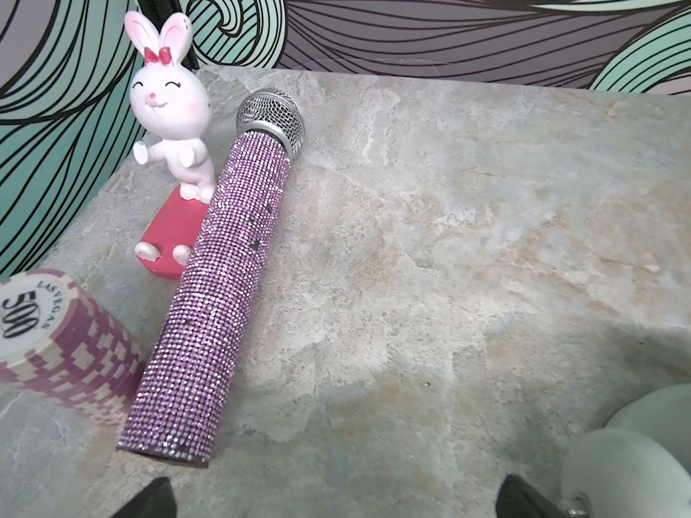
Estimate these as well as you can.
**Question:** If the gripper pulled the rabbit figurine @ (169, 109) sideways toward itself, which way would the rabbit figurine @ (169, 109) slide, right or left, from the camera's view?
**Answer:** right

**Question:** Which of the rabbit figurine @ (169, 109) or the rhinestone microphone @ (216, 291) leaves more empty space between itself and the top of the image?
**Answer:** the rhinestone microphone

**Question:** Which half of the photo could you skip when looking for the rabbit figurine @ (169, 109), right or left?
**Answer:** right

